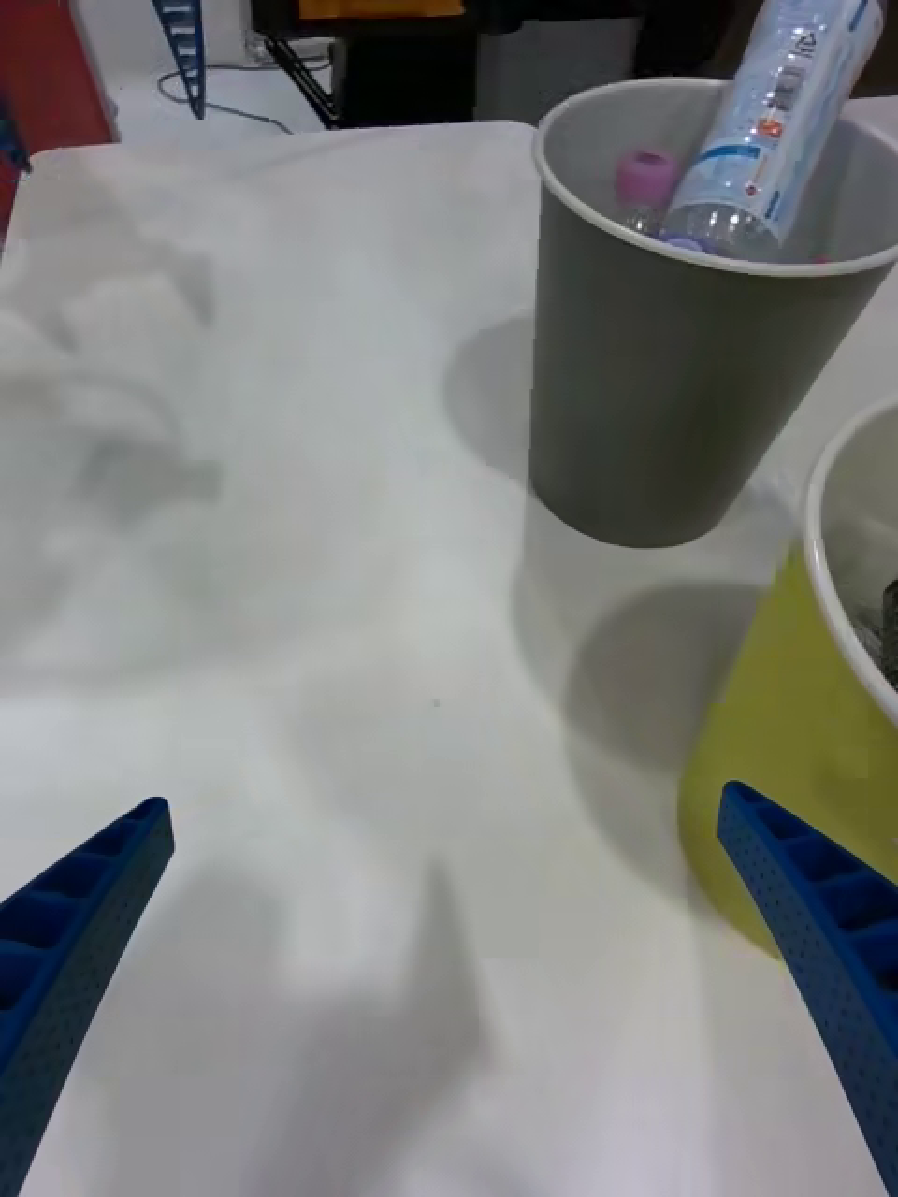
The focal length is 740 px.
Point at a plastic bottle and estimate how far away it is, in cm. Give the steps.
Location: (777, 101)
Edges: (724, 98), (824, 145)
Size in the image = √((824 - 724)² + (145 - 98)²) = 110 px
Real size ≈ 5.7 cm
Distance from the camera = focal length × real size / size in the image = 740 × 5.7 / 110 = 38.3 cm
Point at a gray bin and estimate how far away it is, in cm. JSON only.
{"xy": [683, 374], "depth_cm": 38.5}
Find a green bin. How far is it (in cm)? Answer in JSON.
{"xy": [814, 749], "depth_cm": 25.9}
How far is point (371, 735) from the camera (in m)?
0.432
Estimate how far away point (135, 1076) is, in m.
0.327
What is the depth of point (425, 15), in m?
1.103
